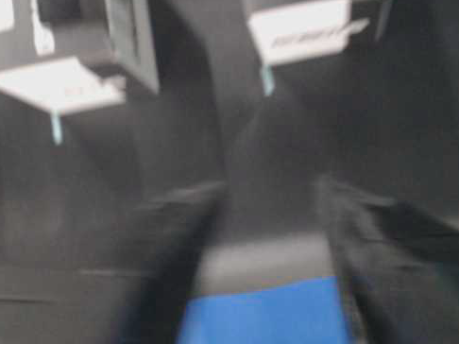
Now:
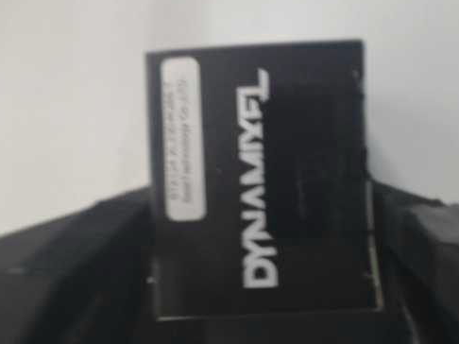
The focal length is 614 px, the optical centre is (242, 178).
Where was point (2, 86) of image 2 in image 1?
out of view
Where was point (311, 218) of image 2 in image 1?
out of view
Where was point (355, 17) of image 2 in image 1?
out of view
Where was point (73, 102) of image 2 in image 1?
out of view
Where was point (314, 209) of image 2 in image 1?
out of view
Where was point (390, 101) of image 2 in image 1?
out of view
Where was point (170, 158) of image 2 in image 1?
out of view
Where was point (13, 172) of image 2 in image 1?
out of view
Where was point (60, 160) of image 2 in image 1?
out of view
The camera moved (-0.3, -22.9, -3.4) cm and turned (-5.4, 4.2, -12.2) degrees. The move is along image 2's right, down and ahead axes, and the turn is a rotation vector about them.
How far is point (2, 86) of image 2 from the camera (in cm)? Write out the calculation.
In image 1: out of view, so can't triangulate
Estimated depth ≈ 19.3 cm
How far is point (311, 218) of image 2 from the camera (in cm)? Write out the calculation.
In image 1: out of view, so can't triangulate
Estimated depth ≈ 13.1 cm
